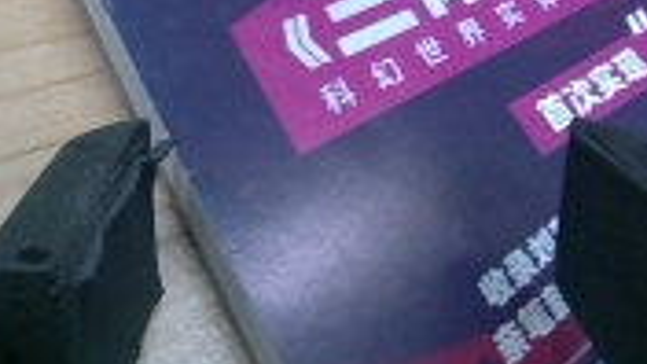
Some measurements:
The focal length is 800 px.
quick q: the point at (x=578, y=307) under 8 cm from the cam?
nope
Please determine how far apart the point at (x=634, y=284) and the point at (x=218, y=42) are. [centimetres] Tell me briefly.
Best guess: 6.7 cm.
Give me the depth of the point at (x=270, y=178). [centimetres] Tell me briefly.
11.1 cm, roughly.
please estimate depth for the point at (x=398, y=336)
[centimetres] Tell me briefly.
The camera is 10.5 cm from the point at (x=398, y=336).
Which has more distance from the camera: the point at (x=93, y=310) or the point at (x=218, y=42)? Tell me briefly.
The point at (x=218, y=42).
